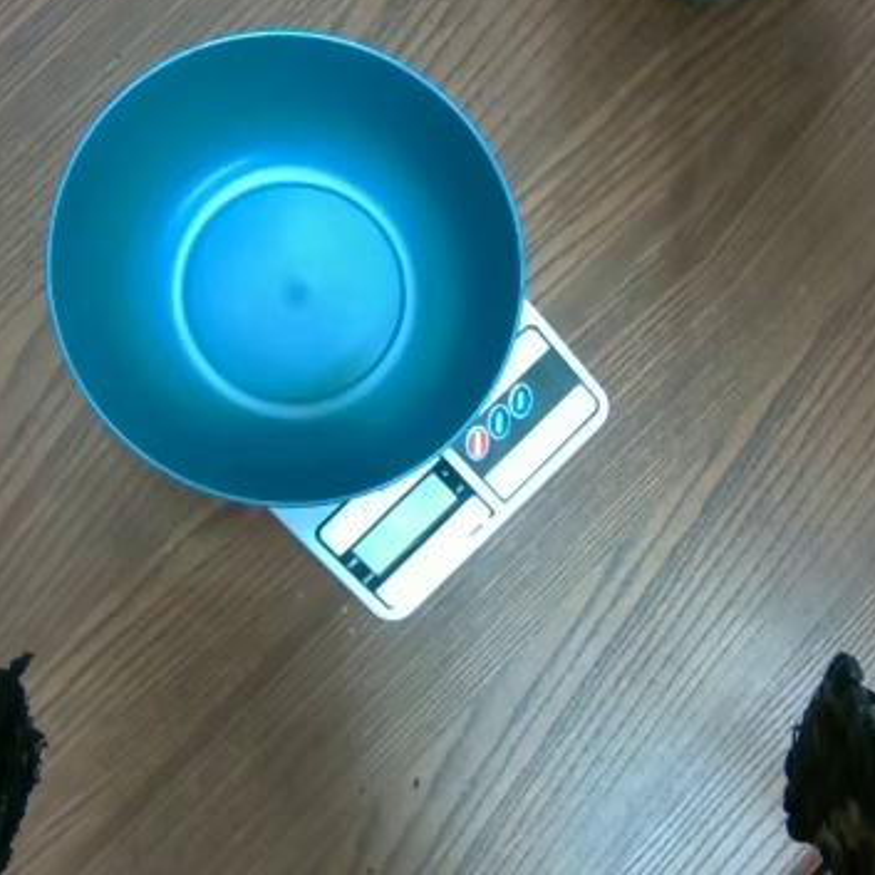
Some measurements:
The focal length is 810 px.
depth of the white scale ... 0.38 meters
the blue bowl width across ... 0.17 meters
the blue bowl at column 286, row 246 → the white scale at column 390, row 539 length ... 0.14 meters
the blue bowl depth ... 0.34 meters
